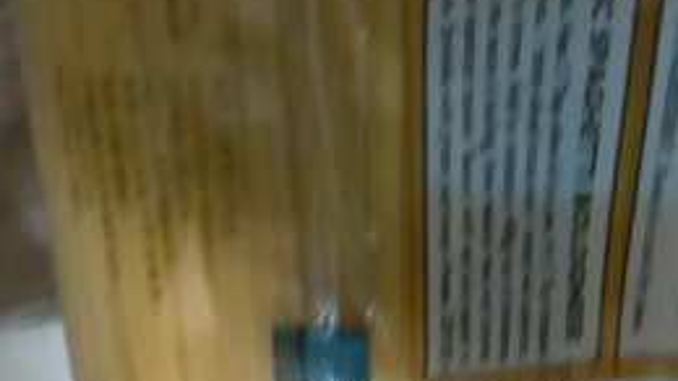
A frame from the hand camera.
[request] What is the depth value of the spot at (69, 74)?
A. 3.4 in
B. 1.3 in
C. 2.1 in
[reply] A
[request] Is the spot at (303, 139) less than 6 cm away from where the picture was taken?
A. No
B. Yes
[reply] A
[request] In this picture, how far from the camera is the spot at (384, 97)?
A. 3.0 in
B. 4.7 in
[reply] A
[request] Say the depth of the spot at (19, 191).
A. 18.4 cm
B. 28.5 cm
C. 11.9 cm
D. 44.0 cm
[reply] C
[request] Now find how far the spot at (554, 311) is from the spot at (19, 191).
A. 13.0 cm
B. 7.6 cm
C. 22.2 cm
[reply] B
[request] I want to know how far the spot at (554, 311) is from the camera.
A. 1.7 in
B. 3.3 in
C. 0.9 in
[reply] B
